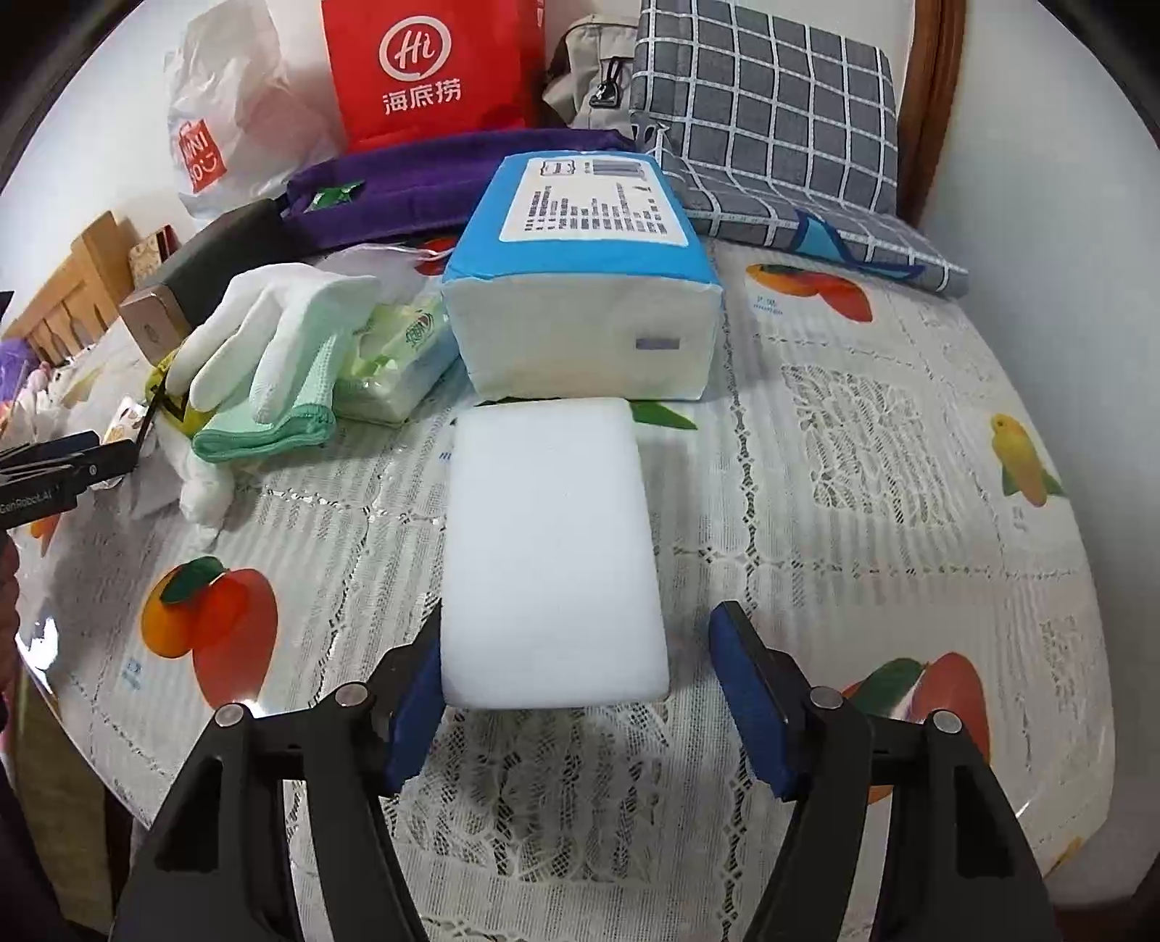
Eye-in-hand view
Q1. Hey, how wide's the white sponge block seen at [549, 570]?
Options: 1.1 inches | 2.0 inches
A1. 2.0 inches

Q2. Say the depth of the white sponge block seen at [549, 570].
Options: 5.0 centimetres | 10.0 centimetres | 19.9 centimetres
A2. 10.0 centimetres

